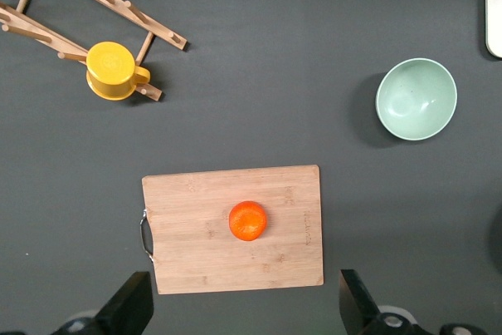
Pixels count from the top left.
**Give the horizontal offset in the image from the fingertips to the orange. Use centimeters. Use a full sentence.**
Compared with the fingertips, the orange sits off to the side by 2.6 centimetres left.

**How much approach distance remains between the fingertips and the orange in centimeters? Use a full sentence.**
For the fingertips to be even with the orange, the arm must advance 38.9 centimetres.

